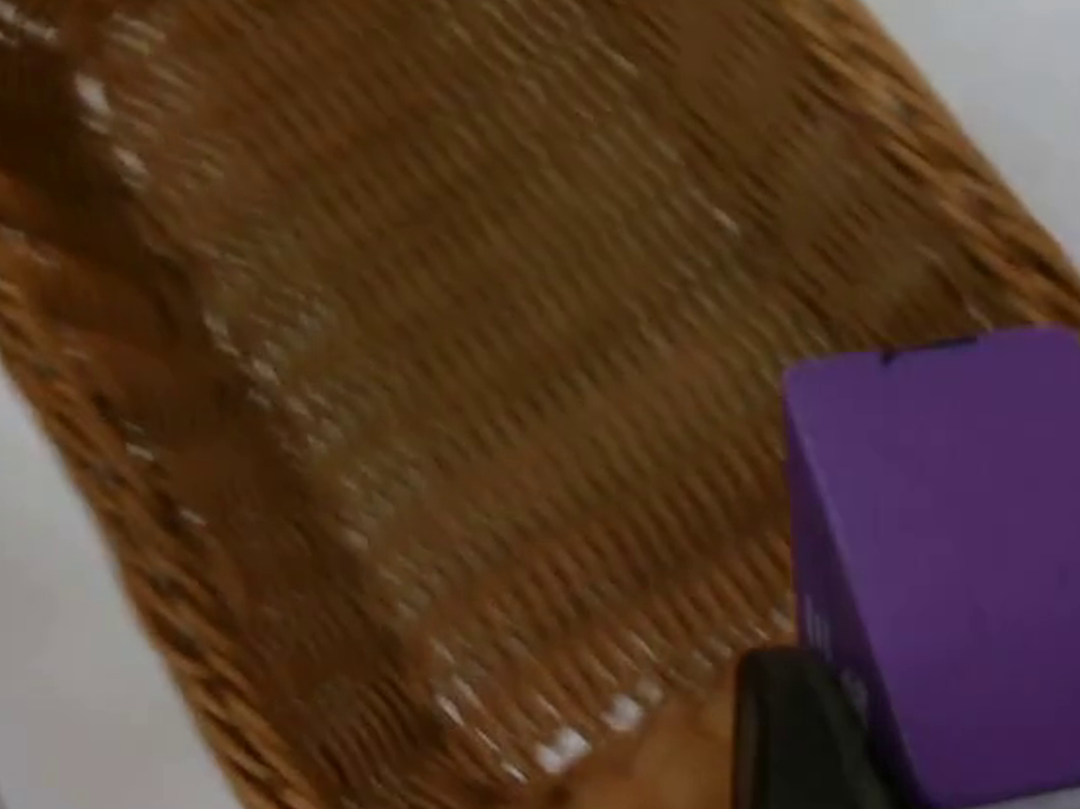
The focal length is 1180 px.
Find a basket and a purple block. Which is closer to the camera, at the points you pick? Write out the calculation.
Basket: pixel (397, 255), depth ≈ 36.9 cm
Purple block: pixel (968, 485), depth ≈ 10.9 cm
Depths: 10.9 < 36.9
Answer: purple block
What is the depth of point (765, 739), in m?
0.098
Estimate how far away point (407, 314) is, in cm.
36.6
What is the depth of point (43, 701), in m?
0.405
